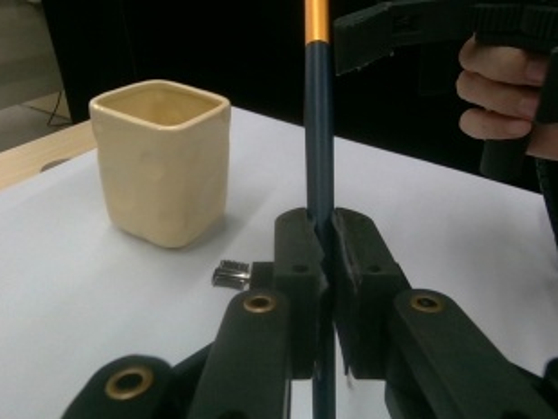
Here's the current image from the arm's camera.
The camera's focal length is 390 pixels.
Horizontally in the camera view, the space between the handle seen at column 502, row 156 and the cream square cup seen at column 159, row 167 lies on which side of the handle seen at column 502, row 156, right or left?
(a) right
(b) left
b

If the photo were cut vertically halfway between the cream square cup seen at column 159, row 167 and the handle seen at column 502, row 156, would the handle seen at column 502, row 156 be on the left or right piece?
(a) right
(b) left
a

